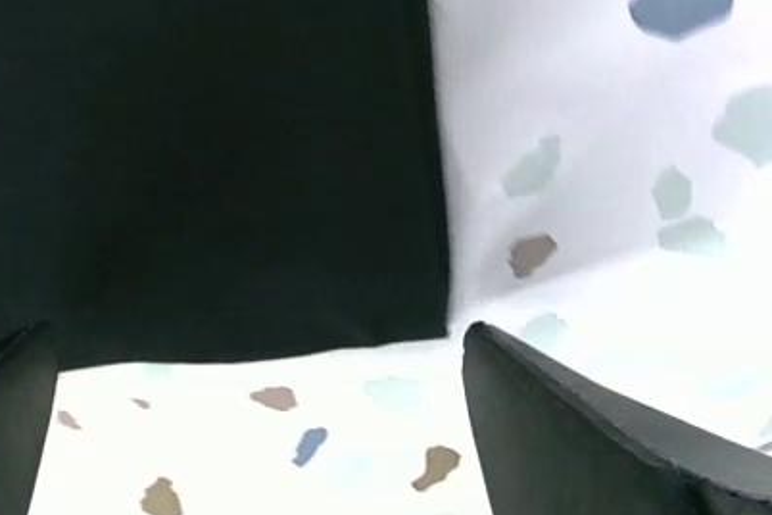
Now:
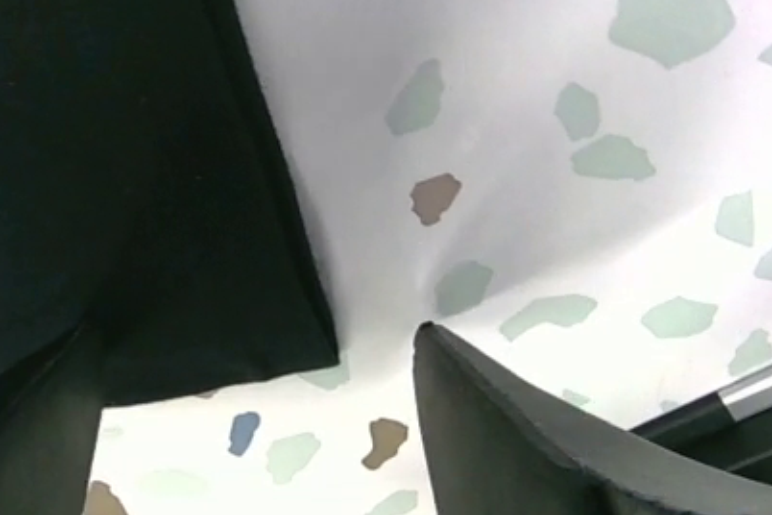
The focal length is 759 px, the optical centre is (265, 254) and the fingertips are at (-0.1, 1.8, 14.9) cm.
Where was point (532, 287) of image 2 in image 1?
[599, 343]
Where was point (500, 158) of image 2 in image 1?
[595, 227]
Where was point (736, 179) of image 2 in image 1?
out of view
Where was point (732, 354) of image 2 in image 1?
[766, 421]
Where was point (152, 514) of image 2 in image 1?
[207, 512]
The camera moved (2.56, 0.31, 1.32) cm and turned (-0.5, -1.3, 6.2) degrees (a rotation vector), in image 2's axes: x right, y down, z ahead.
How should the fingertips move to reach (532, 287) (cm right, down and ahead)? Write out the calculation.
Match in image 1: (599, 343)
Lens distortion: small
With the camera's turn undone = (599, 343) rotated by (0.5, 1.3, -6.2) degrees = (627, 299)
Shift in x = 627 - 532 = 95 px
Pixels from centre = 627 - 265 = 362 px
Depth = (focal length · move right - pixels from centre · move ahead) / shift = (759 · 2.56 - 362 · 1.32) / 95 = (1943.04 - 477.84) / 95 = 1465.2 / 95 = 15.4 cm
Right of the camera = (x - centre x) · depth / focal length = (532 - 265) · 15.4 / 759 = 5.4 cm
Down from the camera = (y - centre y) · depth / focal length = (287 - 254) · 15.4 / 759 = 0.7 cm
From the fingertips = (right, down, depth) - fingertips = (5.4, 0.7, 15.4) - (-0.1, 1.8, 14.9) = (5.5, -1.1, 0.5) cm
Would the fingertips close on that exact spot? no
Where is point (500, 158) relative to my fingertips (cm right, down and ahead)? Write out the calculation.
Match in image 1: (595, 227)
Lens distortion: small
With the camera's turn undone = (595, 227) rotated by (0.5, 1.3, -6.2) degrees = (611, 183)
Shift in x = 611 - 500 = 111 px
Pixels from centre = 611 - 265 = 346 px
Depth = (focal length · move right - pixels from centre · move ahead) / shift = (759 · 2.56 - 346 · 1.32) / 111 = (1943.04 - 456.72) / 111 = 1486.32 / 111 = 13.4 cm
Right of the camera = (x - centre x) · depth / focal length = (500 - 265) · 13.4 / 759 = 4.1 cm
Down from the camera = (y - centre y) · depth / focal length = (158 - 254) · 13.4 / 759 = -1.7 cm
From the fingertips = (right, down, depth) - fingertips = (4.1, -1.7, 13.4) - (-0.1, 1.8, 14.9) = (4.2, -3.5, -1.5) cm
Would the fingertips close on that exact spot? no
